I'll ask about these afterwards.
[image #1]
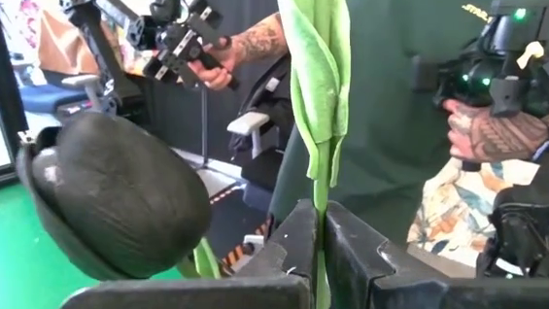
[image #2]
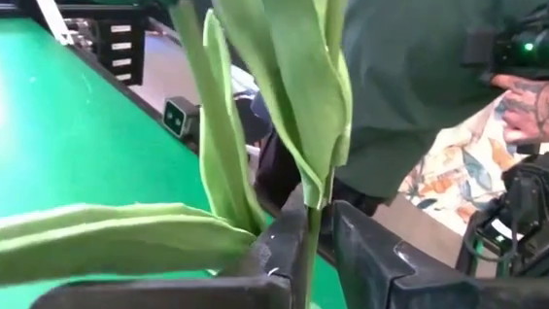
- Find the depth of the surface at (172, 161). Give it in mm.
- ~442 mm
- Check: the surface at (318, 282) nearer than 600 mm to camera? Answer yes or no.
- Yes
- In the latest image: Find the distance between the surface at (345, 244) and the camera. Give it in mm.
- ~84 mm
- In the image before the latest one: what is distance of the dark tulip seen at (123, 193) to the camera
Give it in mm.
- ~69 mm
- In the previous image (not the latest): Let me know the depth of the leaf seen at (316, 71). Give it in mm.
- ~95 mm
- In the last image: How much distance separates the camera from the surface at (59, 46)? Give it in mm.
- ~581 mm
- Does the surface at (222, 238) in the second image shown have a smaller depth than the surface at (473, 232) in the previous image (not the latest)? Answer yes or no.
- Yes
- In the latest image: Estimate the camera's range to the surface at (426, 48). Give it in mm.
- ~443 mm
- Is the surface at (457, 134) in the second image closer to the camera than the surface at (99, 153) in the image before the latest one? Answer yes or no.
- No
